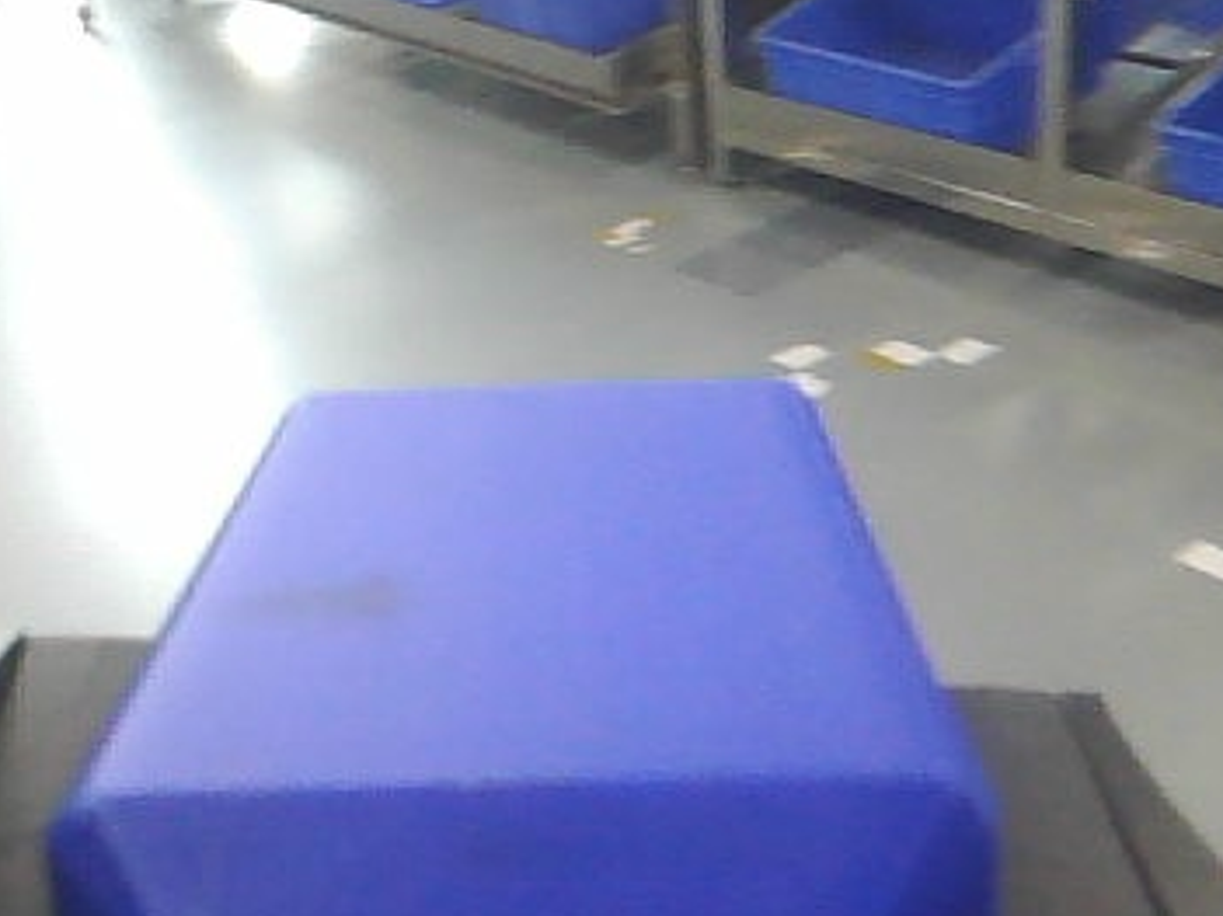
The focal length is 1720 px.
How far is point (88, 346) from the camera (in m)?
2.558
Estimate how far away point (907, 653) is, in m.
0.087
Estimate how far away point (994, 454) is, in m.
2.028
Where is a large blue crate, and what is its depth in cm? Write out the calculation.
Pixel: (524, 837)
Opposite edges: (54, 853), (991, 853)
Span in the image = 991 − 54 = 937 px
True span ≈ 4.1 cm
Distance = focal length × true span ÷ span in the image = 1720 × 4.1 ÷ 937 = 7.5 cm
